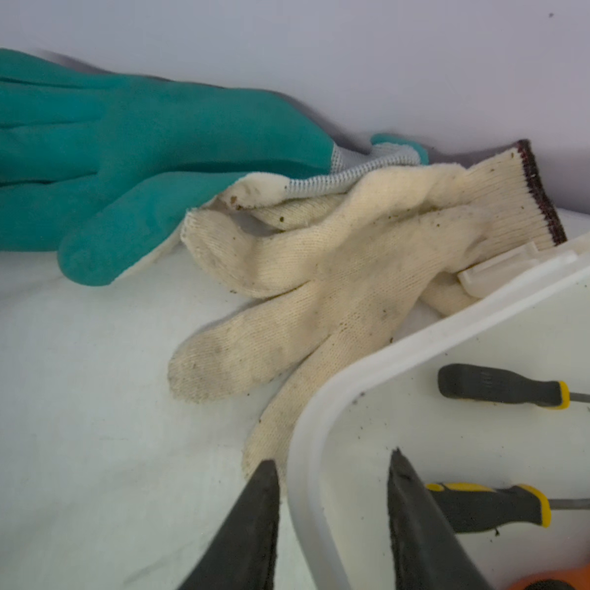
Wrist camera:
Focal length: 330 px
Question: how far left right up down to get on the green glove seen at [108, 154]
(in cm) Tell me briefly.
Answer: About 10.0 centimetres left and 7.2 centimetres up.

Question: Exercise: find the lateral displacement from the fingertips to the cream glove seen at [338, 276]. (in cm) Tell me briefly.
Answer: 0.3 centimetres right or so.

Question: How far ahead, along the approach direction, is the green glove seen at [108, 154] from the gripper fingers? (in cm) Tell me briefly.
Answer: The green glove seen at [108, 154] is 9.4 centimetres ahead.

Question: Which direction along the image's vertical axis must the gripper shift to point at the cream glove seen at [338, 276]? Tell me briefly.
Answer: Move the hand up.

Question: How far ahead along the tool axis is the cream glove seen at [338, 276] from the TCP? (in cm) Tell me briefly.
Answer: 8.4 centimetres forward.

